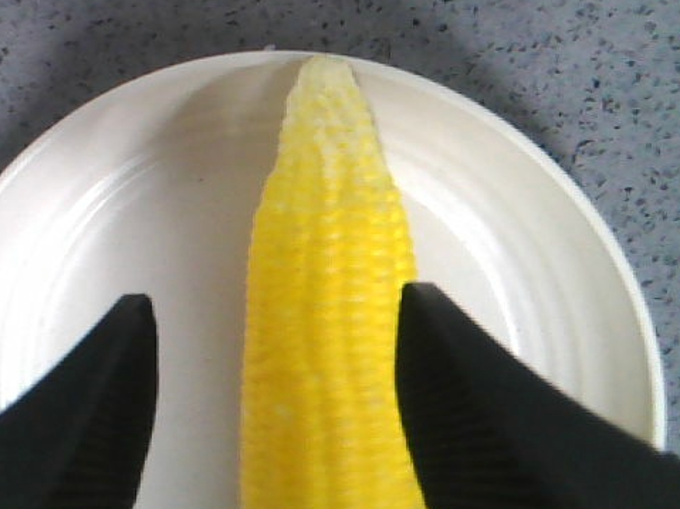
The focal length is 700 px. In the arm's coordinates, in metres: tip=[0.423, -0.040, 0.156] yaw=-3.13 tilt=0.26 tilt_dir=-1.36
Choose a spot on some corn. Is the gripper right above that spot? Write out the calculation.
Corn: at (324, 451)
Where the gripper would land: (282, 259)
Error right in the picture ≈ 0.010 m
Error up in the picture ≈ -0.045 m
Picture right, in the arm's axes = (cos(yaw), sin(yaw)) = (cos(-3.13), sin(-3.13)) = (-1.000, -0.012)
Picture up, in the arm's axes = (-sin(yaw), cos(yaw)) = (0.012, -1.000)
Move = error right * picture right + error up * picture up = 0.010 * (-1.000, -0.012) + (-0.045) * (0.012, -1.000) = (-0.011, 0.045) m
Target = tip + move = (0.423, -0.040) + (-0.011, 0.045) = (0.412, 0.005) m
Length of the move = sqrt((-0.011)^2 + 0.045^2) = 0.046 m
Lined up (within 0.02 m)? 0.046 >= 0.02, so no
